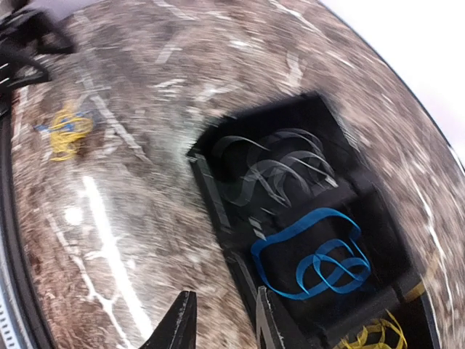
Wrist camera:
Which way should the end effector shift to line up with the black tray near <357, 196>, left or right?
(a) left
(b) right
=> b
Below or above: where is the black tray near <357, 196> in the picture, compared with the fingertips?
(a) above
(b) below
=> a
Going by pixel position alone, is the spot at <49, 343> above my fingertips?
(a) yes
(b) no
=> b
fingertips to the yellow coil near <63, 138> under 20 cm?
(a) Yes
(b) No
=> b
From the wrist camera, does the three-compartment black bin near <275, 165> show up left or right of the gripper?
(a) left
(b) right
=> b
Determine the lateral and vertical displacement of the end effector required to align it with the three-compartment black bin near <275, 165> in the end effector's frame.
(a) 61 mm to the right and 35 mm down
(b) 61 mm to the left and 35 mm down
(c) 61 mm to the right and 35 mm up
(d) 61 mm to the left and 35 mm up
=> a
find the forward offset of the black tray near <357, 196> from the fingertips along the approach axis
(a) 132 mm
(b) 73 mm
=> a
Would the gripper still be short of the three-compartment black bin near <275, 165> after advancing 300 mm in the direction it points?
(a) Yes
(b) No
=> b
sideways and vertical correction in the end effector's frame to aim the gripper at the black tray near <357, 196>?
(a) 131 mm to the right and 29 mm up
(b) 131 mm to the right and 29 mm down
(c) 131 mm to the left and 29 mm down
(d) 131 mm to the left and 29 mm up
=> b
